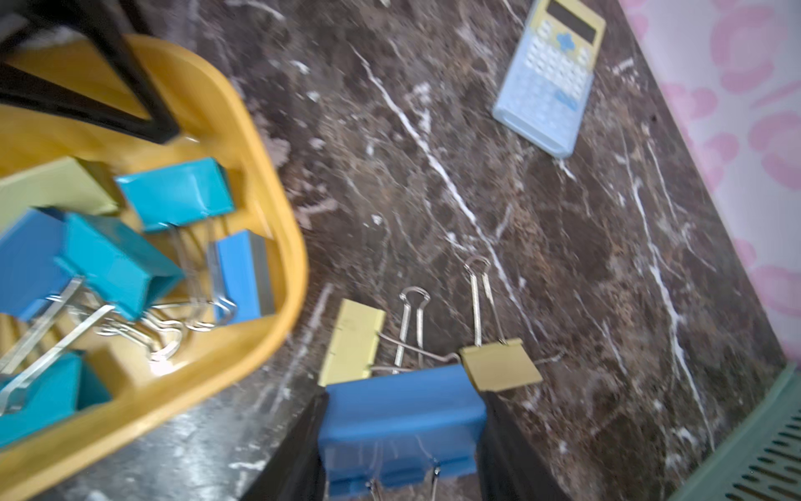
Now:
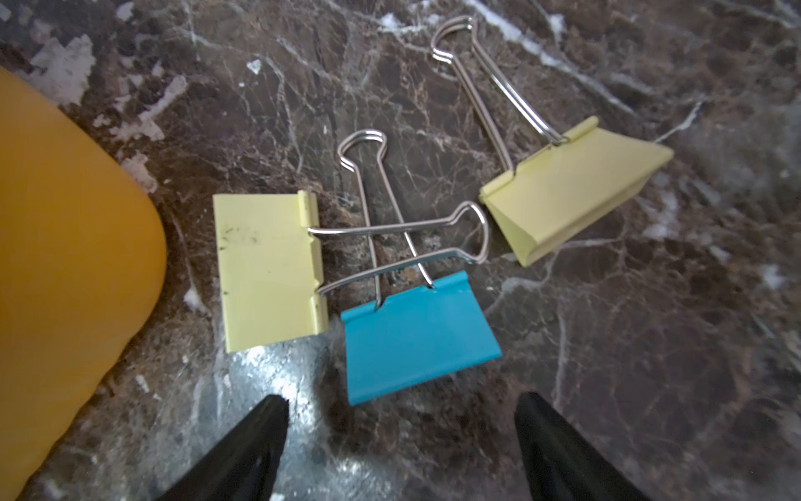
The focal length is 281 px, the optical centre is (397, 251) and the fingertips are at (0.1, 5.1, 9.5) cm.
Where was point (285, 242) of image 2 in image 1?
[365, 335]
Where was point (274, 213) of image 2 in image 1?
[366, 318]
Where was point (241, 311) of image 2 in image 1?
[335, 366]
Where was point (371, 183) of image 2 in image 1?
[412, 316]
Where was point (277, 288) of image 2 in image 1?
[354, 359]
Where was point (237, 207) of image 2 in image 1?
[352, 309]
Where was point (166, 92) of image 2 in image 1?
[321, 203]
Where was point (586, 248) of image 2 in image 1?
[498, 399]
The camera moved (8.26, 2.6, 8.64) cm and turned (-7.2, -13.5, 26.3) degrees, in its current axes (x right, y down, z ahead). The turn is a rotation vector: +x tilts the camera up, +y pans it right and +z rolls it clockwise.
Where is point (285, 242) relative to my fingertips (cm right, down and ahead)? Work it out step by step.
In image 1: (365, 335)
Lens distortion: small
Without the rotation = (365, 335) rotated by (7.2, 13.5, -26.3) degrees = (461, 290)
Shift in x = 461 - 285 = 176 px
Pixels from centre = 461 - 397 = 64 px
Depth = (focal length * move right - pixels from centre * move ahead) / shift = (281 * 8.26 - 64 * 8.64) / 176 = (2321.06 - 552.96) / 176 = 1768.1 / 176 = 10.0 cm
Right of the camera = (x - centre x) * depth / focal length = (285 - 397) * 10.0 / 281 = -4.0 cm
Down from the camera = (y - centre y) * depth / focal length = (242 - 251) * 10.0 / 281 = -0.3 cm
From the fingertips = (right, down, depth) - fingertips = (-4.0, -0.3, 10.0) - (0.1, 5.1, 9.5) = (-4.1, -5.4, 0.5) cm
Is that point where the fingertips would close? no
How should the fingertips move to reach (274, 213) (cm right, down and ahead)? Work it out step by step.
In image 1: (366, 318)
Lens distortion: small
Without the rotation = (366, 318) rotated by (7.2, 13.5, -26.3) degrees = (455, 275)
Shift in x = 455 - 274 = 181 px
Pixels from centre = 455 - 397 = 58 px
Depth = (focal length * move right - pixels from centre * move ahead) / shift = (281 * 8.26 - 58 * 8.64) / 181 = (2321.06 - 501.12) / 181 = 1819.94 / 181 = 10.1 cm
Right of the camera = (x - centre x) * depth / focal length = (274 - 397) * 10.1 / 281 = -4.4 cm
Down from the camera = (y - centre y) * depth / focal length = (213 - 251) * 10.1 / 281 = -1.4 cm
From the fingertips = (right, down, depth) - fingertips = (-4.4, -1.4, 10.1) - (0.1, 5.1, 9.5) = (-4.5, -6.5, 0.6) cm
Is that point where the fingertips would close? no
